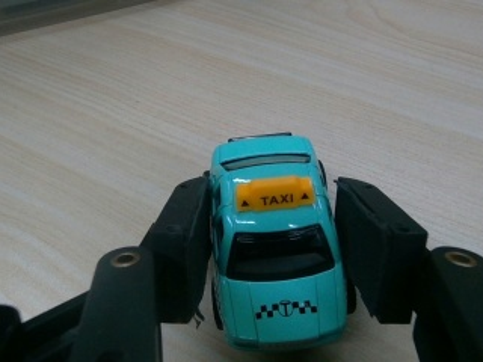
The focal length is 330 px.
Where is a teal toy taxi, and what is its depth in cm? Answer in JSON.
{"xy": [279, 305], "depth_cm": 7.4}
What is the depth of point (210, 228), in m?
0.089
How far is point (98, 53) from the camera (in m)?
0.166
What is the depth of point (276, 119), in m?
0.140
